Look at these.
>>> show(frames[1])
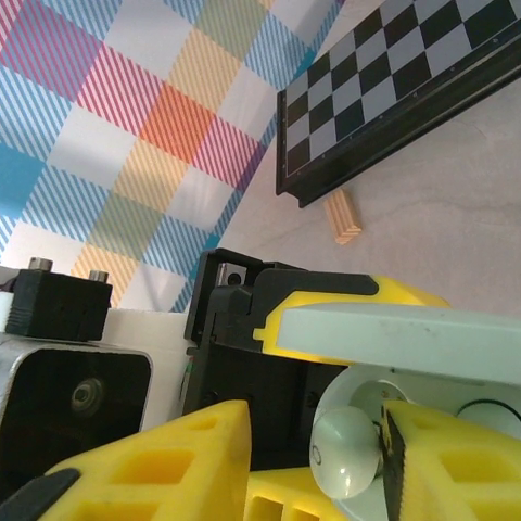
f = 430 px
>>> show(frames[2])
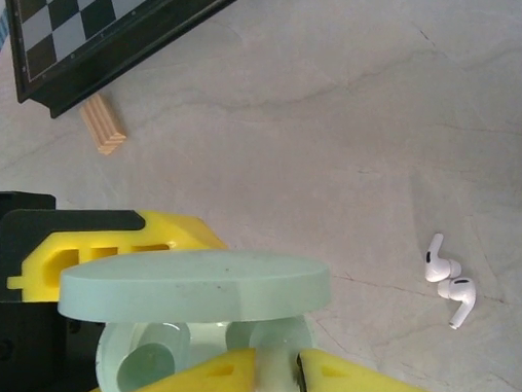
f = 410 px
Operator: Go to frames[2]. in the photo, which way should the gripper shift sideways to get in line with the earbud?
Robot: right
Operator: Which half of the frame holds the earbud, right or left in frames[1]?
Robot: right
